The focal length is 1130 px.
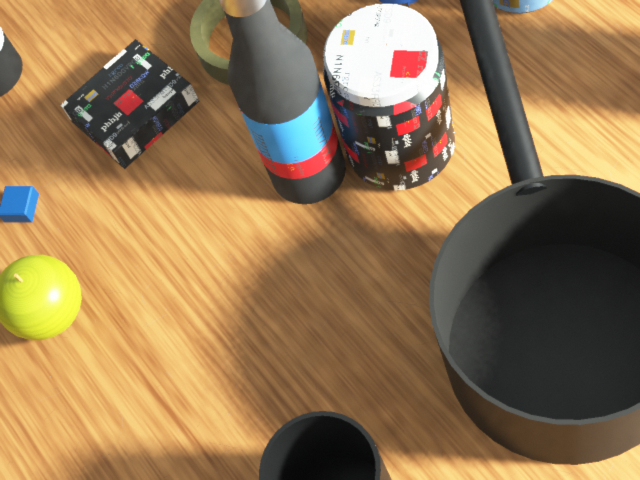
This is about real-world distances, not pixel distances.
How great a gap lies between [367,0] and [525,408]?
15.00 inches

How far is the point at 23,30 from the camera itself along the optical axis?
1.009m

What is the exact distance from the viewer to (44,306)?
818mm

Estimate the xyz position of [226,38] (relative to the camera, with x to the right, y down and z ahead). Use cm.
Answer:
(-8.0, -17.2, 96.3)

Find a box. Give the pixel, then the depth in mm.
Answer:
(130, 103), 916 mm

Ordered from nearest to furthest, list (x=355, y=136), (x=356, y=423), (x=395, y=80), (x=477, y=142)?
(x=356, y=423) < (x=395, y=80) < (x=355, y=136) < (x=477, y=142)

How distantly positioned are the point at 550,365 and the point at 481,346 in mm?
49

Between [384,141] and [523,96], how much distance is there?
14.9 centimetres

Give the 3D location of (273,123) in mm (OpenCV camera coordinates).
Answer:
(-32, -80, 774)

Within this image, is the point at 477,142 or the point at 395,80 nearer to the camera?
the point at 395,80

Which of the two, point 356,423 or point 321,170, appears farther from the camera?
point 321,170

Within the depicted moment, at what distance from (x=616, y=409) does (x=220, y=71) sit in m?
0.412

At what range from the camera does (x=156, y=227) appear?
0.890m

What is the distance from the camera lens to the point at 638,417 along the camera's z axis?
2.231 ft

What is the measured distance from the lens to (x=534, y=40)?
906 mm

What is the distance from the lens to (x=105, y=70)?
3.070 ft

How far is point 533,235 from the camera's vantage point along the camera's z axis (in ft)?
2.641

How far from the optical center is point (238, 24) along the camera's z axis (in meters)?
0.703
